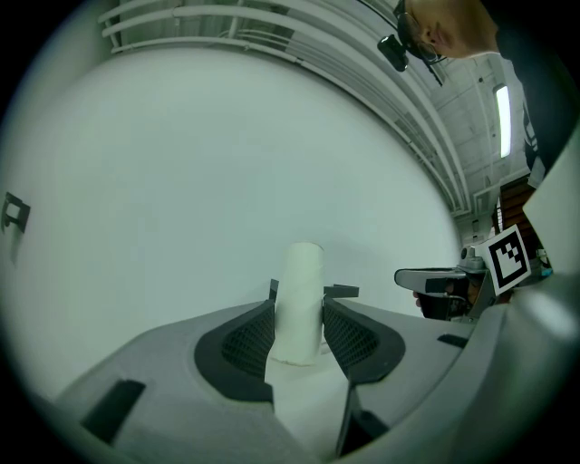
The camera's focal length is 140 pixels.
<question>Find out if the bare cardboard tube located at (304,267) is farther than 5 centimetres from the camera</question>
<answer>Yep.</answer>
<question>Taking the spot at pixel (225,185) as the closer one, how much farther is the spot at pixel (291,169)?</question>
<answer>9.1 centimetres.</answer>
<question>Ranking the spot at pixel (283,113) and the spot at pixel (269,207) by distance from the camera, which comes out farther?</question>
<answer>The spot at pixel (283,113).</answer>
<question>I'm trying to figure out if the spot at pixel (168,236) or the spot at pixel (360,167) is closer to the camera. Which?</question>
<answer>The spot at pixel (168,236).</answer>
